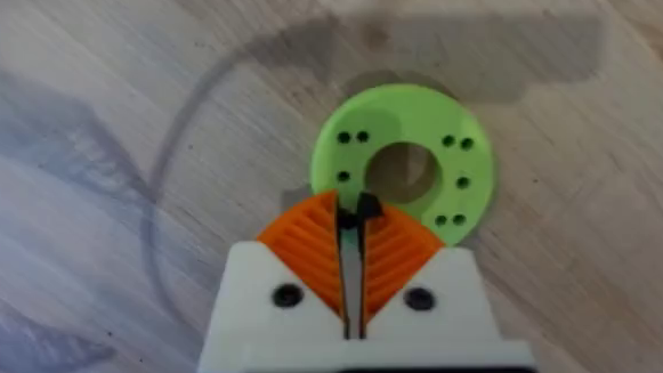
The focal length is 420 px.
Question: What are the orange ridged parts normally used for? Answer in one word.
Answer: Gripping

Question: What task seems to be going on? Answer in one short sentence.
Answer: The robot seems to be picking up or placing a green ring.

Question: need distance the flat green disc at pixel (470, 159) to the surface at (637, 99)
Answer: 92 mm

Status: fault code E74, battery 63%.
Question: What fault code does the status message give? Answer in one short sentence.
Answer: The fault code is E74.

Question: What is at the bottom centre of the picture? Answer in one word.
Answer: Gripper

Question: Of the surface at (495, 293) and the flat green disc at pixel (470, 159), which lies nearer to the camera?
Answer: The flat green disc at pixel (470, 159)

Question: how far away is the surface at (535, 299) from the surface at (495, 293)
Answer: 24 mm

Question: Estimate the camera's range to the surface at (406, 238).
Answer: 167 mm

